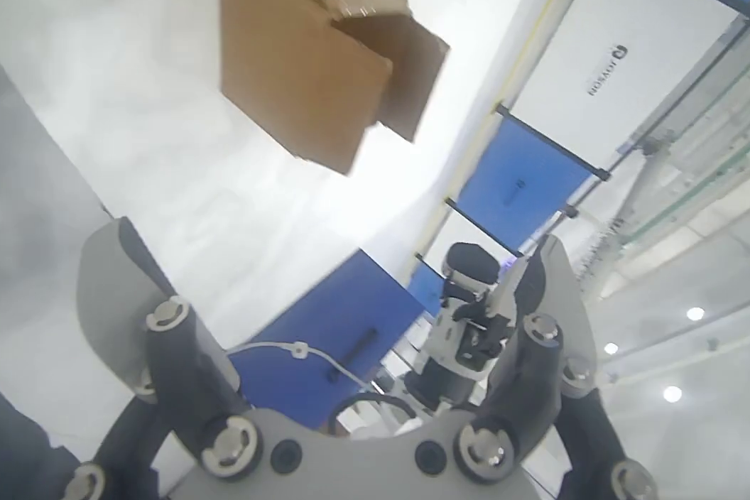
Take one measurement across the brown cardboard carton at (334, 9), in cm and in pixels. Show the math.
True size ≈ 10.8 cm
Opposite edges: (222, 9), (408, 9)
Apparent size = 408 − 222 = 186 px
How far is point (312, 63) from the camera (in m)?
0.18
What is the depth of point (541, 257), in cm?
10.5
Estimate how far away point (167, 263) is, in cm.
31.2
